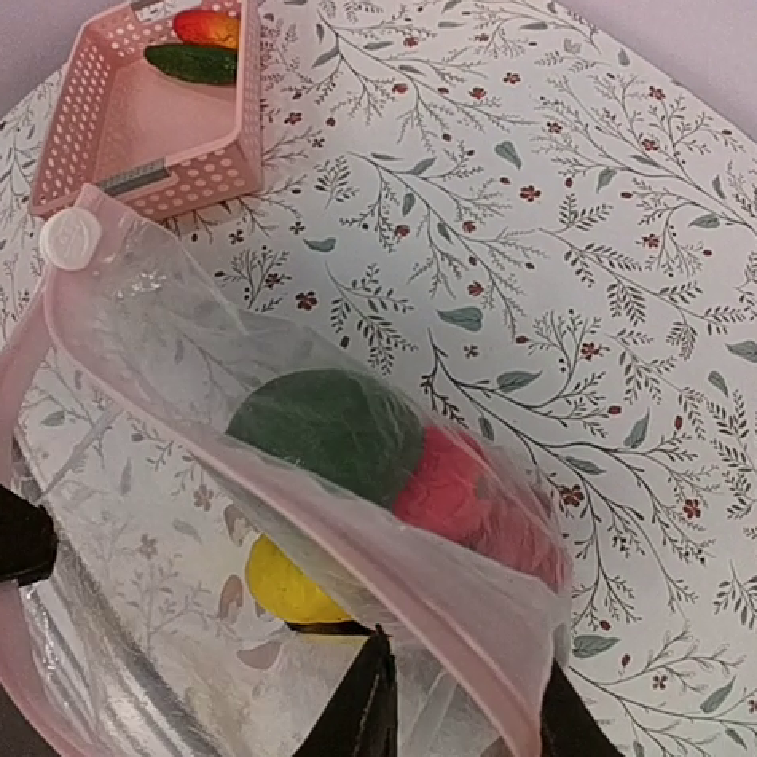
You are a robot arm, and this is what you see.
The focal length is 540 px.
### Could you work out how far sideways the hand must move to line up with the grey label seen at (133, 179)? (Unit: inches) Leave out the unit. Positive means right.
-9.5

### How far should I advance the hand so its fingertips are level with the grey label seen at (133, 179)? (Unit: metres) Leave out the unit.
0.323

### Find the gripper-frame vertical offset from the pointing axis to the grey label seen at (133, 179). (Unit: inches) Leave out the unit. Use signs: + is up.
2.9

